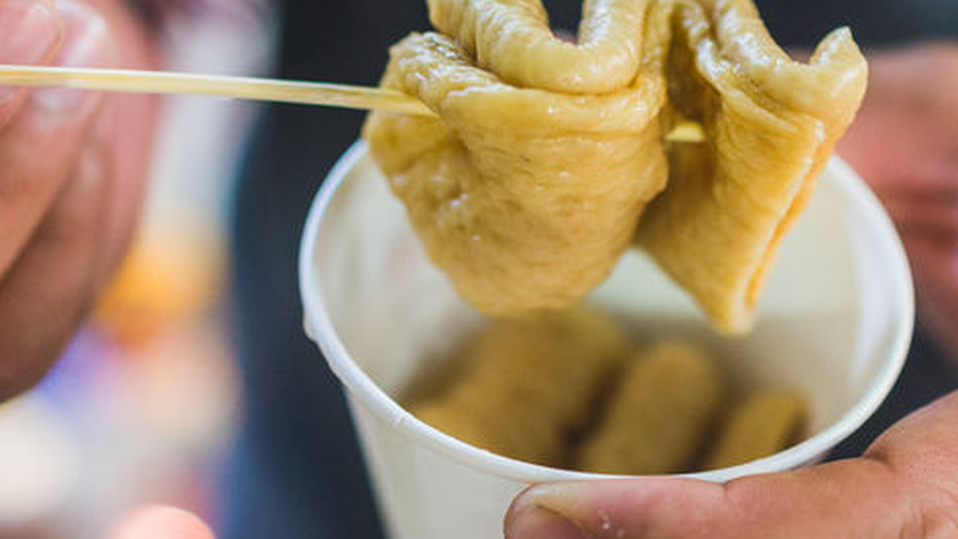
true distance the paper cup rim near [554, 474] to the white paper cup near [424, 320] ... 5.2 cm
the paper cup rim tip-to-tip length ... 6.9 cm
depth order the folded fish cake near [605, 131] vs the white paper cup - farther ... the white paper cup
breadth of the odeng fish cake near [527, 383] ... 2.1 cm
